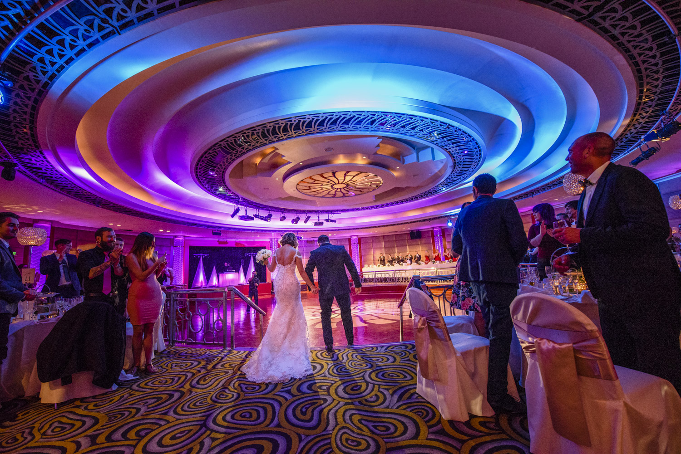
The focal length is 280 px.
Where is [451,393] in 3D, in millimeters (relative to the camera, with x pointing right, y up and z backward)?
(746, -1120, -1894)

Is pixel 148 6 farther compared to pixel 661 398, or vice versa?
pixel 148 6

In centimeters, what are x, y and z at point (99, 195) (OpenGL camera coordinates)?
(-609, 79, -712)

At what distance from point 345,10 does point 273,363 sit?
11.9ft

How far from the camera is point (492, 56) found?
3.65m

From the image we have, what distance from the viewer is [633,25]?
2785 mm

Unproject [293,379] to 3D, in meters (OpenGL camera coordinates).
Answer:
(-0.48, -1.55, -2.86)

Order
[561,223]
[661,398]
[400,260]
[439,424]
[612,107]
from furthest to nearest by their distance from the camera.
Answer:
[400,260] > [612,107] > [561,223] > [439,424] > [661,398]

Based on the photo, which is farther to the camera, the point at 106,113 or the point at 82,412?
the point at 106,113

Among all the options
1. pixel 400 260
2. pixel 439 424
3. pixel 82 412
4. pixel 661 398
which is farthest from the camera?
pixel 400 260

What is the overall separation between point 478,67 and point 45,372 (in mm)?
5764

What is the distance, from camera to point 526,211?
1267 centimetres

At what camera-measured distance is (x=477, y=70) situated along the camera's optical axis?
393 cm

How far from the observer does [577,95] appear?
425 centimetres

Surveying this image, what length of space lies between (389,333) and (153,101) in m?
5.21

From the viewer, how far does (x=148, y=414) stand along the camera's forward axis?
2256 mm

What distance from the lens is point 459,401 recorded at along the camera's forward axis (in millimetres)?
1881

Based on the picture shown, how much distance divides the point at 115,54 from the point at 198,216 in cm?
865

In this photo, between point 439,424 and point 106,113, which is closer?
point 439,424

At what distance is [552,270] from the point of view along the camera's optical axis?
123 inches

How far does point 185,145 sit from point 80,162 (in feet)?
6.06

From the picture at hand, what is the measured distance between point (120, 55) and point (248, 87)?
1.49m

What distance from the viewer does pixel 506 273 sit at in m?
1.97
